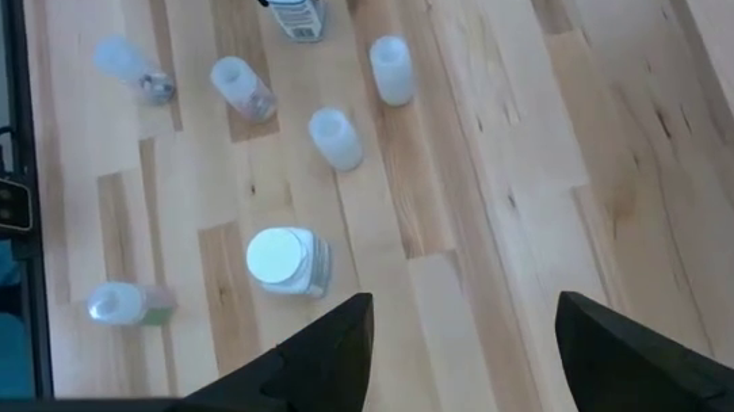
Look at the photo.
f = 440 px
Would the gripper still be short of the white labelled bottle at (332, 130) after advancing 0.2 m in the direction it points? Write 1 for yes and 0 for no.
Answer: 1
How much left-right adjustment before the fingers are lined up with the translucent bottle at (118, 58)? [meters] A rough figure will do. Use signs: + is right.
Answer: -0.27
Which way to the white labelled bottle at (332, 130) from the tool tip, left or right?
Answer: left
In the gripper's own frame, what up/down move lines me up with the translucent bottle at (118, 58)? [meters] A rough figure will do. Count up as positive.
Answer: 0.07
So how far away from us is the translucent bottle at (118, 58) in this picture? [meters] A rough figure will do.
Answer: 0.36
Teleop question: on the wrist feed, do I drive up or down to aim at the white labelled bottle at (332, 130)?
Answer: up
